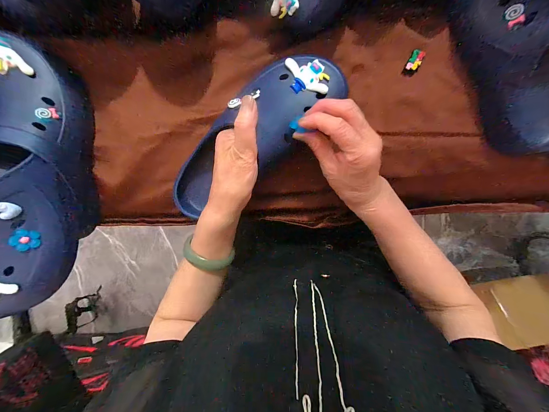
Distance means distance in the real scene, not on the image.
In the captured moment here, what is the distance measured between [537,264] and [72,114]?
59.65 inches

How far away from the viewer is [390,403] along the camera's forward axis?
0.23 metres

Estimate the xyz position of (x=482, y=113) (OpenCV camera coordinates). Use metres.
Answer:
(0.269, -0.120, 0.298)

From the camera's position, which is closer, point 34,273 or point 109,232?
point 34,273

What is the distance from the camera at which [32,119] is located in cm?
28.3

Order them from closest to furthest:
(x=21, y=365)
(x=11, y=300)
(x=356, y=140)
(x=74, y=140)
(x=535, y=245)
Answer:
(x=356, y=140) < (x=11, y=300) < (x=74, y=140) < (x=21, y=365) < (x=535, y=245)

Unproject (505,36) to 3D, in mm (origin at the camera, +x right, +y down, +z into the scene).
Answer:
(260, -190, 260)

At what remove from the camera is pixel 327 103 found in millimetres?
228

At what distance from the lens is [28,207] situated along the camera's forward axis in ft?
0.87

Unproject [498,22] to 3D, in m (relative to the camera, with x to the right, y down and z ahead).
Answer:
(0.256, -0.210, 0.263)

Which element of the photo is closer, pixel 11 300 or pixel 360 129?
pixel 360 129

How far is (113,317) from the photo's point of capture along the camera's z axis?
1052 mm

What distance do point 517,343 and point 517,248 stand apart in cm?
45.7

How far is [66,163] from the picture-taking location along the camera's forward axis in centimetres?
30.5

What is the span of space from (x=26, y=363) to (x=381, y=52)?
2.835 ft

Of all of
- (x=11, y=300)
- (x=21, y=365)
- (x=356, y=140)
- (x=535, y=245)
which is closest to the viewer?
(x=356, y=140)

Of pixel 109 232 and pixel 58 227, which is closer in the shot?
pixel 58 227

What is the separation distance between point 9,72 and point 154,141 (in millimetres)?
174

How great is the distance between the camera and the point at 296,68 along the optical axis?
26.3 centimetres

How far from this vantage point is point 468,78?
295 mm

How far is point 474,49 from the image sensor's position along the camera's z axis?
0.28m

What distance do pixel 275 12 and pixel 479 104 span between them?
0.921ft

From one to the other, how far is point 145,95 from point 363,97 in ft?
1.03
